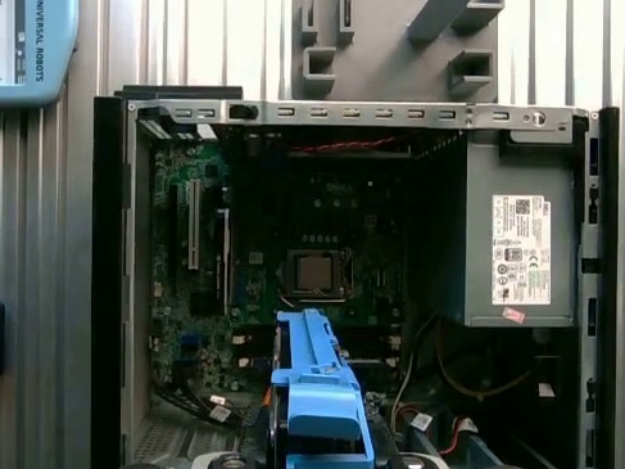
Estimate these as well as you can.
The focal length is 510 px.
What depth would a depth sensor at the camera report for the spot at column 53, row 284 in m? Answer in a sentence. The distance between the lens and the spot at column 53, row 284 is 0.490 m.
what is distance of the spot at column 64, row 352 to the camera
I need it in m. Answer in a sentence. In this image, the depth of the spot at column 64, row 352 is roughly 0.492 m.
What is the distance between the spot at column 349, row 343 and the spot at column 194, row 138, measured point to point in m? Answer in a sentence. From the spot at column 349, row 343 to the spot at column 194, row 138 it is 0.247 m.
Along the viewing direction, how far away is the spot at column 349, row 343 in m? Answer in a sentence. The z-distance from the camera to the spot at column 349, row 343 is 0.495 m.
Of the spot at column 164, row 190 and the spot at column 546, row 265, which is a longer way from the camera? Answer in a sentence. Seen from the camera, of the spot at column 164, row 190 and the spot at column 546, row 265 the further one is the spot at column 164, row 190.
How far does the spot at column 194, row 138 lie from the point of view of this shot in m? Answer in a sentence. Looking through the camera, the spot at column 194, row 138 is about 0.476 m away.
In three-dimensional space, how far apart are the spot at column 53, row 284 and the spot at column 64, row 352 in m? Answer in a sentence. As the crow flies, the spot at column 53, row 284 to the spot at column 64, row 352 is 0.069 m.
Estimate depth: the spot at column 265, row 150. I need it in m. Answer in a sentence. Judging by eye, the spot at column 265, row 150 is 0.484 m from the camera.
